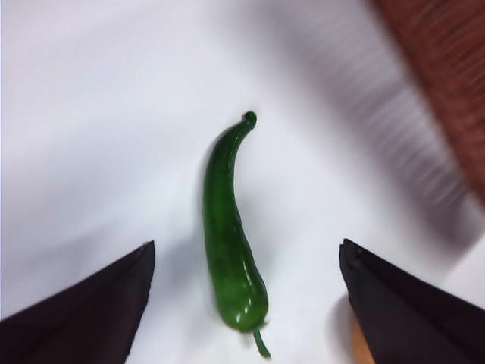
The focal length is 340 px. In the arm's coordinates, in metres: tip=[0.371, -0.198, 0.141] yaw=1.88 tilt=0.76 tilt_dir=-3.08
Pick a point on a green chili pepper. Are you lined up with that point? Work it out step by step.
Green chili pepper: at (227, 243)
Going straight down, the gripper lands at: (216, 277)
Error right in the picture ≈ 0.007 m
Error up in the picture ≈ 0.021 m
Picture right, in the arm's axes = (cos(yaw), sin(yaw)) = (cos(1.88), sin(1.88)) = (-0.304, 0.953)
Picture up, in the arm's axes = (-sin(yaw), cos(yaw)) = (-0.953, -0.304)
Move = error right × picture right + error up × picture up = 0.007 × (-0.304, 0.953) + 0.021 × (-0.953, -0.304) = (-0.022, 0.000) m
Target = tip + move = (0.371, -0.198) + (-0.022, 0.000) = (0.349, -0.198) m
Distance to move = √((-0.022)² + 0.000²) = 0.022 m
Lined up (within 0.02 m)? 0.022 ≥ 0.02, so no
